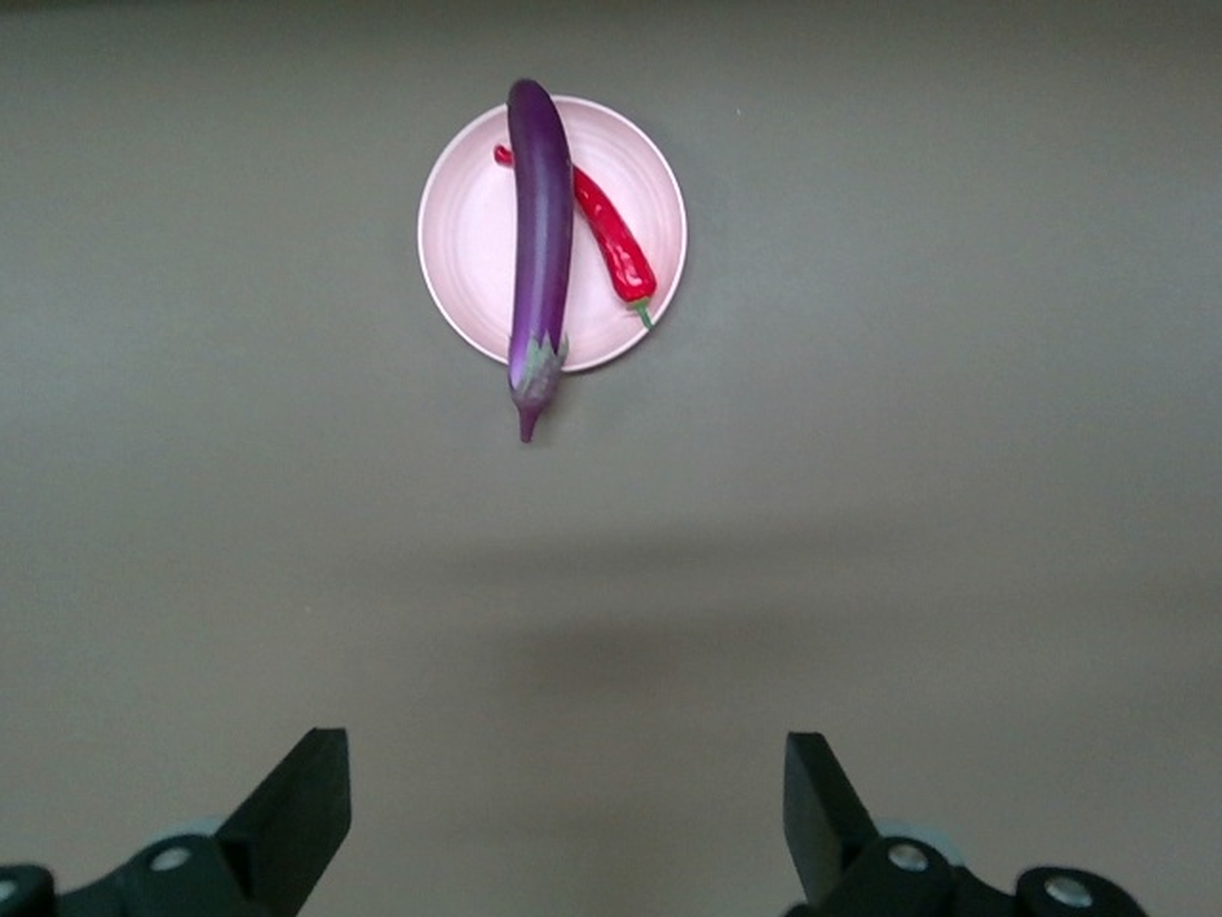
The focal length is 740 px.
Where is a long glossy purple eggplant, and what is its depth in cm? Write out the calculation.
Location: (543, 239)
Edges: (539, 417), (541, 87)
Size in the image = sqrt((541 - 539)^2 + (417 - 87)^2) = 330 px
Real size ≈ 22.6 cm
Depth = focal length * real size / size in the image = 740 * 22.6 / 330 = 50.7 cm
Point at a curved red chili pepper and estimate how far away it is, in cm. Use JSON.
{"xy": [606, 226], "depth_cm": 53.2}
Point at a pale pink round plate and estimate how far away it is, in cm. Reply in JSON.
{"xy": [470, 232], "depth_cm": 56.1}
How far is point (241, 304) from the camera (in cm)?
57.9
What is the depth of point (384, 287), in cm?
57.3
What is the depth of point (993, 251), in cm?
54.8
